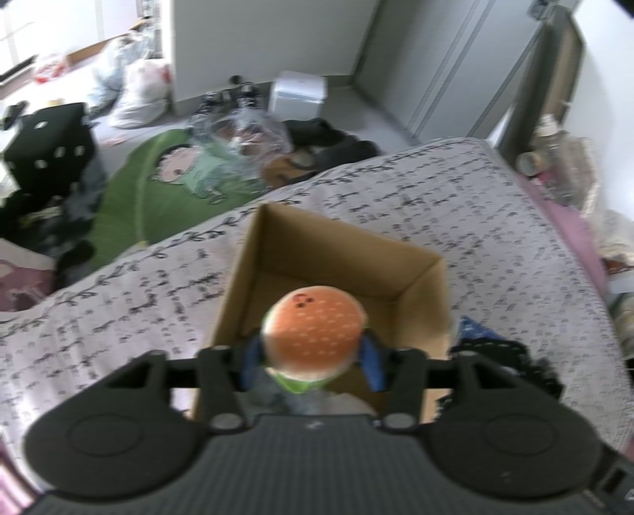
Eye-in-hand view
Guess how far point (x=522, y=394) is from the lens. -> 2.3 in
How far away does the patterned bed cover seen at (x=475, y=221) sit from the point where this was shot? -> 14.8 in
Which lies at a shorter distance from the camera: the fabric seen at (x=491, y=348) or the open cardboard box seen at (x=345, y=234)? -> The fabric
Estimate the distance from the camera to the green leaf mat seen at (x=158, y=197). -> 31.5 in
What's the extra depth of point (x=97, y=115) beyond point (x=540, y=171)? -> 13.4 in
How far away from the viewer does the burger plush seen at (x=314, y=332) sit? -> 4.8 in
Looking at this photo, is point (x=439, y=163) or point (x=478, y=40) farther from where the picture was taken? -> Point (x=478, y=40)
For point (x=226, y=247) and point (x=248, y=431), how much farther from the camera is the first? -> 8.9 in
